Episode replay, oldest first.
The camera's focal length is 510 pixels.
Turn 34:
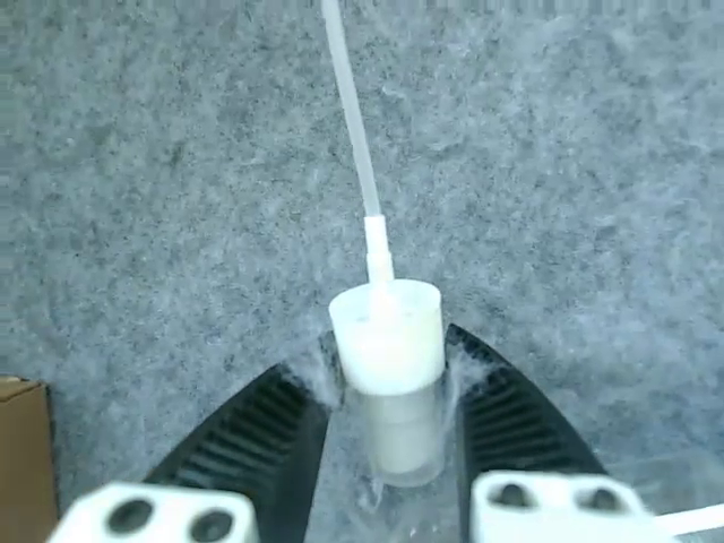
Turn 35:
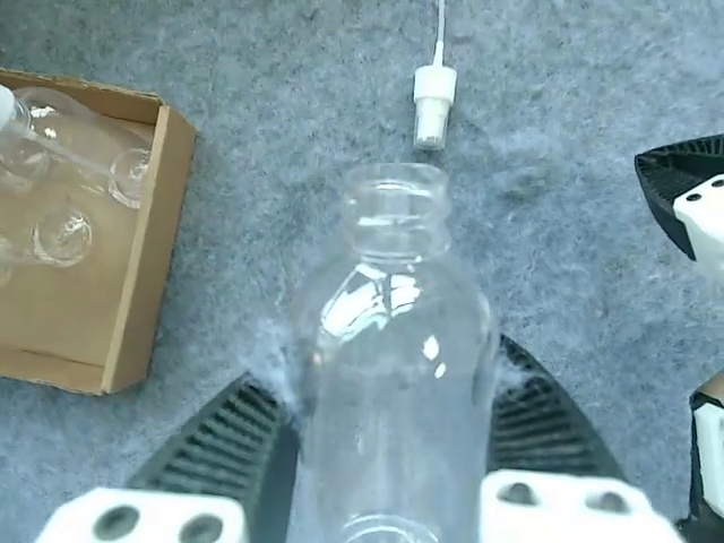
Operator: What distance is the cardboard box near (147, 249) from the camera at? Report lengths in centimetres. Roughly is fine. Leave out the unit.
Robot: 28
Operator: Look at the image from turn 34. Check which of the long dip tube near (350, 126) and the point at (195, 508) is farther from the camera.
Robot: long dip tube near (350, 126)
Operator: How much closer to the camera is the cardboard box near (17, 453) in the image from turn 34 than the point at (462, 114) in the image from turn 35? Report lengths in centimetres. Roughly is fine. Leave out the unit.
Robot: 12
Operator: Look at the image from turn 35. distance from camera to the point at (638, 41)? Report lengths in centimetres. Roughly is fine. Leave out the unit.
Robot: 28
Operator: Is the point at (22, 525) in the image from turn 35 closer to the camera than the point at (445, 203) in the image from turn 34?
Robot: Nope
